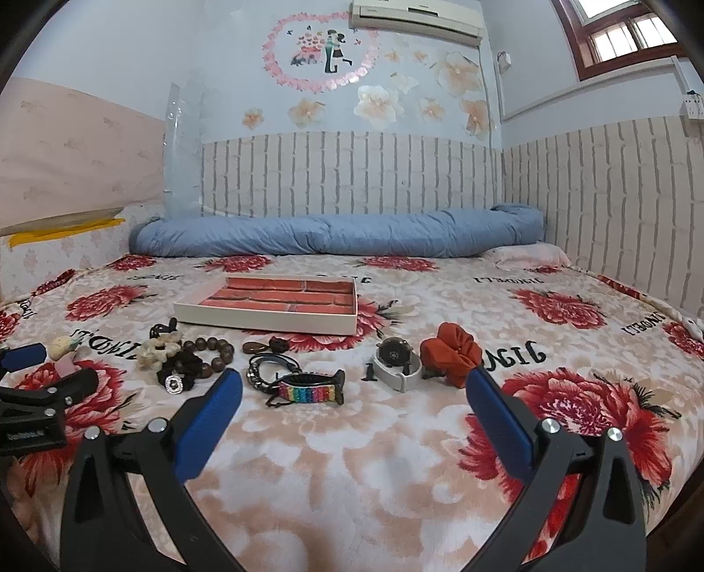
(1) What's the camera depth reading for pixel (472,74)? No need to be exact. Reply in plain English.
Solution: About 120 cm from the camera.
(2) What distance is pixel (228,498) from the camera at? No need to be exact. Reply in plain English.
Solution: Its depth is about 13 cm.
(3) Which one's further back, pixel (565,359) or pixel (423,202)? Reply in plain English.
Solution: It's pixel (423,202).
(4) Given pixel (214,91) and pixel (344,403), return the one closer to the camera. Reply in plain English.
Solution: It's pixel (344,403).
(5) Pixel (369,442) closer than 8.3 cm to the lens? Return a boolean.
Solution: false
